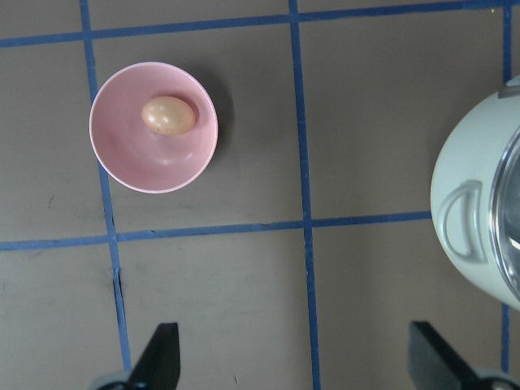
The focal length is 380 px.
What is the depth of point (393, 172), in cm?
44.7
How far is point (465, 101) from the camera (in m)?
0.43
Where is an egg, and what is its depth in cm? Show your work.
Location: (168, 115)
Edge pixels: (141, 115), (195, 115)
Apparent size = 195 - 141 = 54 px
Real size ≈ 5.8 cm
Depth = focal length · real size / apparent size = 380 · 5.8 / 54 = 40.8 cm
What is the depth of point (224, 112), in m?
0.44
